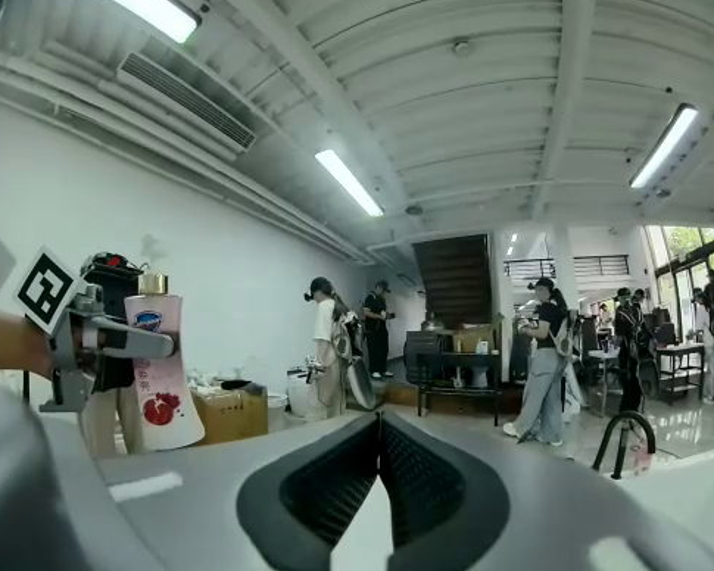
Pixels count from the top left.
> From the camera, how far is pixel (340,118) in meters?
Maybe 1.56 m.
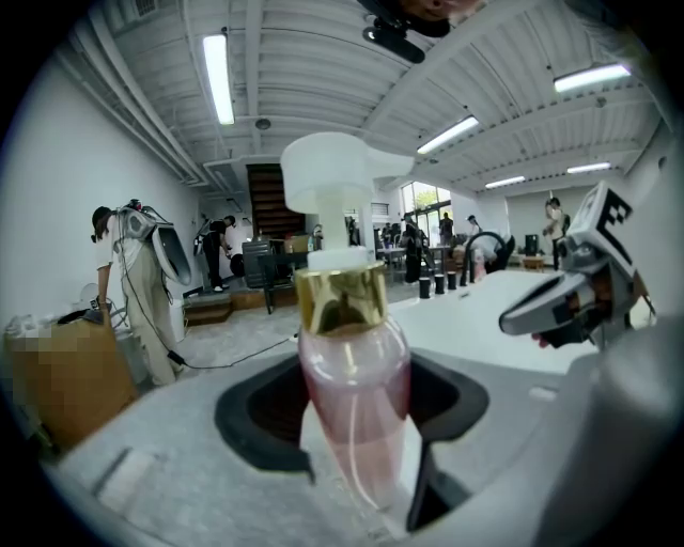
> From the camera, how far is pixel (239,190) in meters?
Maybe 3.20 m.
